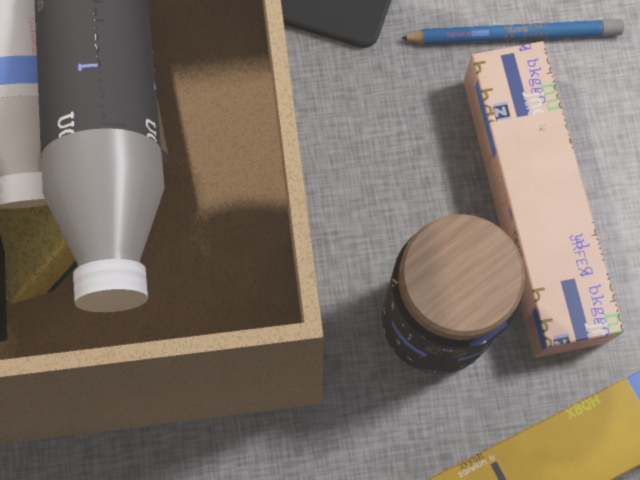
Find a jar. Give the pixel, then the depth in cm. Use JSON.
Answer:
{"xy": [452, 293], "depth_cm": 50.1}

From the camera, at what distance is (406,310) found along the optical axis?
1.693 ft

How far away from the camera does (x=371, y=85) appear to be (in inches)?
25.87

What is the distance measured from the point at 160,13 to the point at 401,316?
27.6 centimetres

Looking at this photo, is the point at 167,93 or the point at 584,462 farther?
the point at 167,93

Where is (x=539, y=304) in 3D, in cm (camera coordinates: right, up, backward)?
(12.3, -3.6, -57.9)

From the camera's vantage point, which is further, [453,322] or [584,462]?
[584,462]

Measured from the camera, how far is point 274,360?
1.411 ft

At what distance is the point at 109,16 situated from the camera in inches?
17.93

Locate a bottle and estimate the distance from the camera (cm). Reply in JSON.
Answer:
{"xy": [100, 141], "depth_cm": 43.2}

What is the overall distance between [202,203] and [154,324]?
0.261 feet

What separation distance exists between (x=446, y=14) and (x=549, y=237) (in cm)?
17.3

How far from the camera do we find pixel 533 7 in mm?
672

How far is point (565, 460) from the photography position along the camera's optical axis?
0.557 metres

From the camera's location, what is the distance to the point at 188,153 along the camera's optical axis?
0.642m

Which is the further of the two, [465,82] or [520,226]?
[465,82]

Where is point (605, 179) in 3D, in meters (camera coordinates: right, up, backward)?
(0.176, 0.037, -0.640)

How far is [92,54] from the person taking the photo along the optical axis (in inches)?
17.56

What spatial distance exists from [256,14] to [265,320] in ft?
0.658
